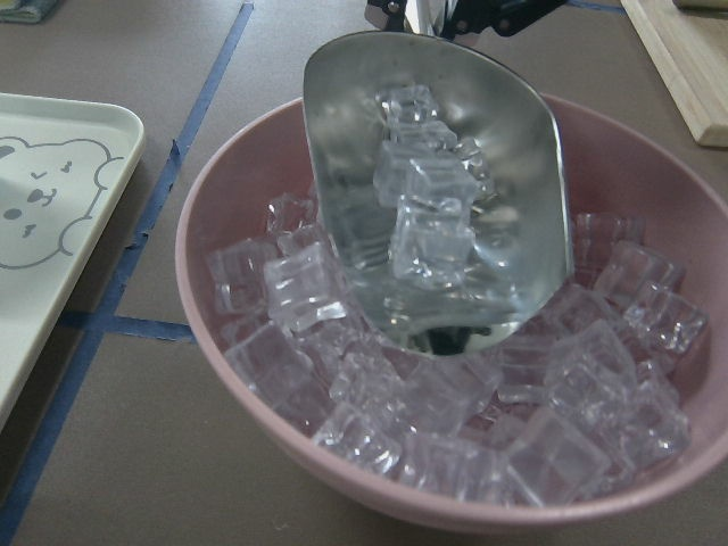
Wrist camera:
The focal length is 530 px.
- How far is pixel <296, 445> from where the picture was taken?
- 0.146 m
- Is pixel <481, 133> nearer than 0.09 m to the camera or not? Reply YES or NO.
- NO
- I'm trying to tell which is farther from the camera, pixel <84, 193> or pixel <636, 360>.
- Pixel <84, 193>
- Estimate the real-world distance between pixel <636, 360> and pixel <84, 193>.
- 0.302 m
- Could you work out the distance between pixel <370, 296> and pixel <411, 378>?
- 0.033 m
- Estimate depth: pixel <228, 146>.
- 0.198 m
